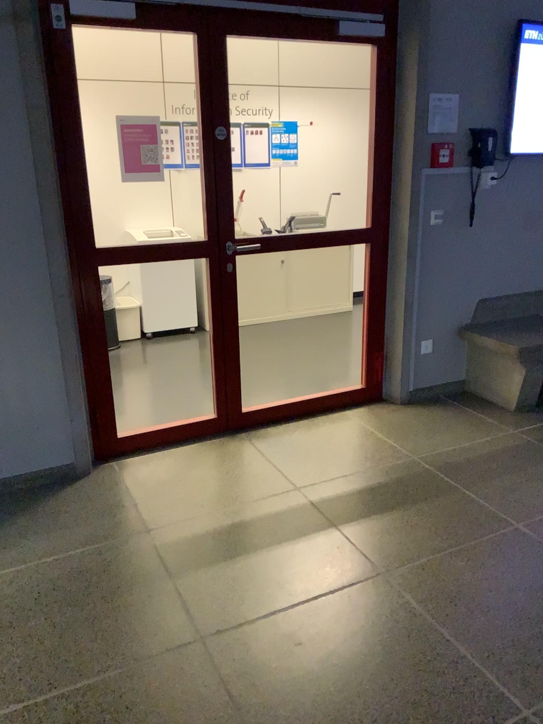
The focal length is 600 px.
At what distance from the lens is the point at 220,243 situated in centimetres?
313

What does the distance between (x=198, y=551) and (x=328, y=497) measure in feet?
2.22

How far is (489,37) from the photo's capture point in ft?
11.0

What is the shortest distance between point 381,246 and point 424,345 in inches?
27.8

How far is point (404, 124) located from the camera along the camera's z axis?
331 cm

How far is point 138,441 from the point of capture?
3234 millimetres

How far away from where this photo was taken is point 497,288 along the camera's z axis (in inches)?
155

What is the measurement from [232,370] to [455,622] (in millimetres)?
1781

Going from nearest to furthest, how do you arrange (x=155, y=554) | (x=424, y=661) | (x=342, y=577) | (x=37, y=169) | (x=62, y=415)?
(x=424, y=661) < (x=342, y=577) < (x=155, y=554) < (x=37, y=169) < (x=62, y=415)

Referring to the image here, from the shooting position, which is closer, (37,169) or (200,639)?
(200,639)

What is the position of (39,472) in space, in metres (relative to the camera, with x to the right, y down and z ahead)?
(-1.13, 0.58, 2.94)

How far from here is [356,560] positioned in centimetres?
232

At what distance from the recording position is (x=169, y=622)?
2.02 metres

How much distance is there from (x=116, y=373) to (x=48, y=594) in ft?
5.79

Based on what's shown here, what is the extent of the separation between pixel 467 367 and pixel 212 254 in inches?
73.8

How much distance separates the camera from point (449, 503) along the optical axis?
269 centimetres

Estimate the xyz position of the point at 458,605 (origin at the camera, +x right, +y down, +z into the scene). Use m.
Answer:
(0.65, 0.87, 2.07)

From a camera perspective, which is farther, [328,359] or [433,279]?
[328,359]

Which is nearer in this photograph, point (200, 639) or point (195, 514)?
point (200, 639)

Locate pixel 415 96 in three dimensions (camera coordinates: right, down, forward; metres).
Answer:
(0.79, -1.40, 3.25)

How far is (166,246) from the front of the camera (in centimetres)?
301

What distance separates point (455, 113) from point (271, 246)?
52.1 inches

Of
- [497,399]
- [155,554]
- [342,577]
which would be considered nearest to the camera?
[342,577]
